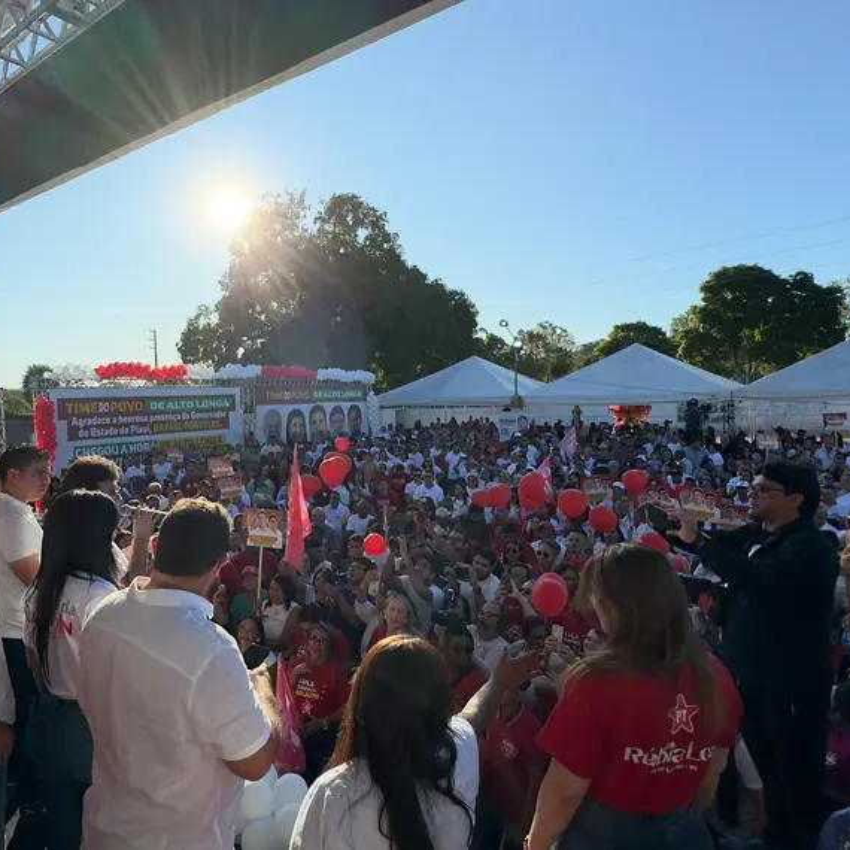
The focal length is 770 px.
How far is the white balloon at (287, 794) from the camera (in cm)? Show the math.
Edges: (280, 775), (280, 810)
Physical size ≈ 15.3 cm
Size in the image = 810 - 775 = 35 px
Distance from the camera = focal length × physical size / size in the image = 770 × 15.3 / 35 = 336.6 cm
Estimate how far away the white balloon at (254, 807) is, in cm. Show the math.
Edges: (263, 779), (243, 828)
Physical size ≈ 22.9 cm
Size in the image = √((263 - 243)² + (828 - 779)²) = 53 px
Distance from the camera = focal length × physical size / size in the image = 770 × 22.9 / 53 = 332.7 cm
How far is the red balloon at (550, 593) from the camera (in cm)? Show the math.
Edges: (549, 572), (549, 619)
Physical size ≈ 26.7 cm
Size in the image = 619 - 572 = 47 px
Distance from the camera = focal length × physical size / size in the image = 770 × 26.7 / 47 = 437.4 cm
